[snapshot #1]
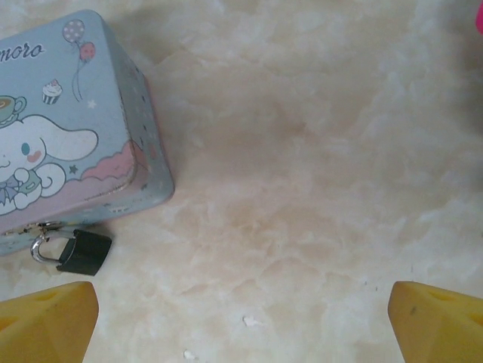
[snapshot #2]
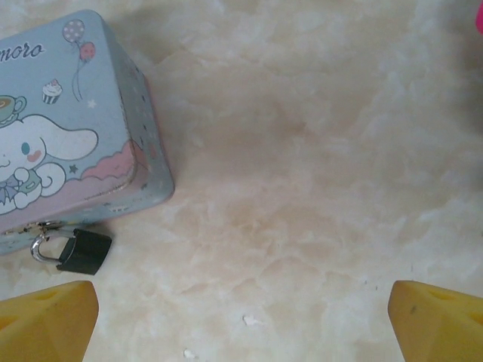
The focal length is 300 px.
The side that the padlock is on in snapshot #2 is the left.
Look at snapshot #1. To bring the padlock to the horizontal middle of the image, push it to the right.
